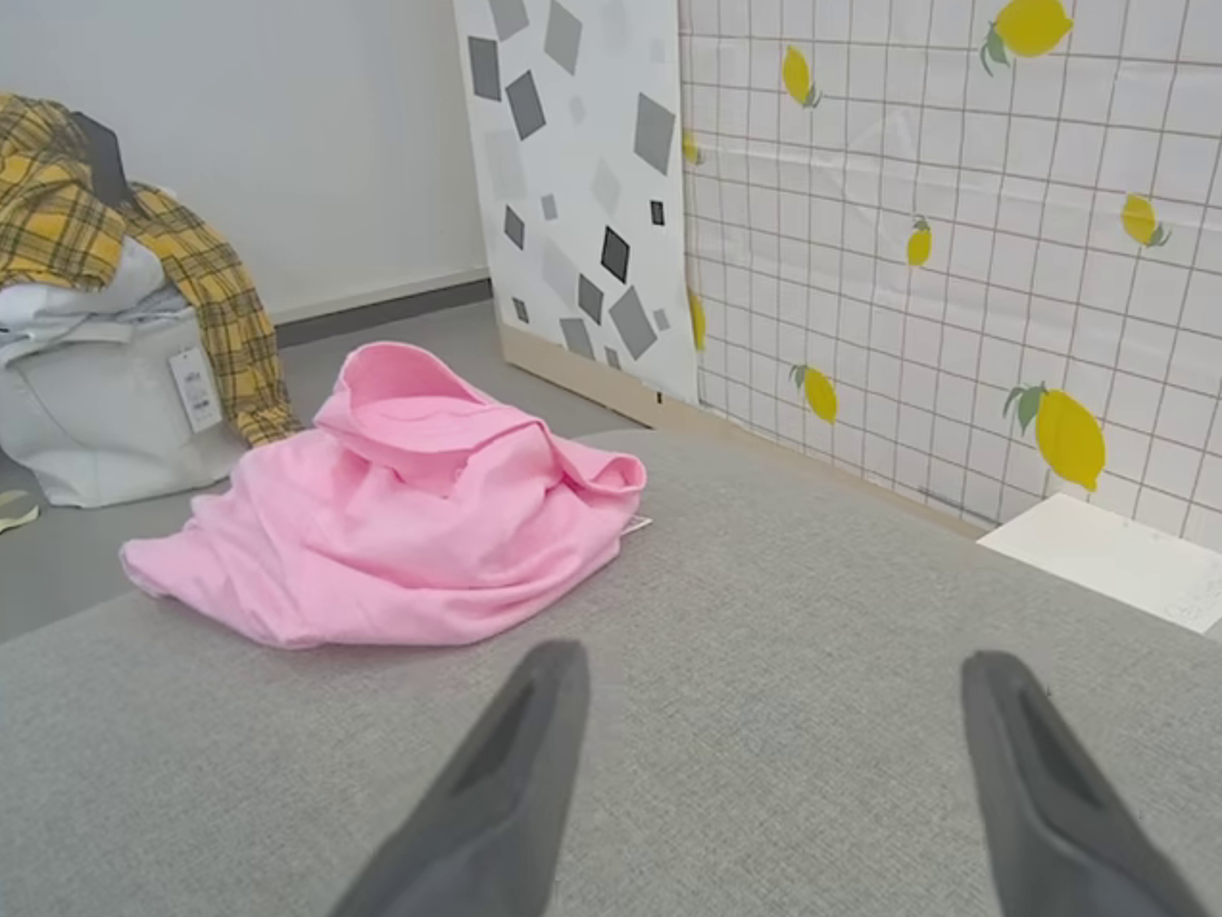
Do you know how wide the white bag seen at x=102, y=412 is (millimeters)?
289
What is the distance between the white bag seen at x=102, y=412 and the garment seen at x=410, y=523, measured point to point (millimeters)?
1122
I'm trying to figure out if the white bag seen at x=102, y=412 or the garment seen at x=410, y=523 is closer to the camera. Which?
garment
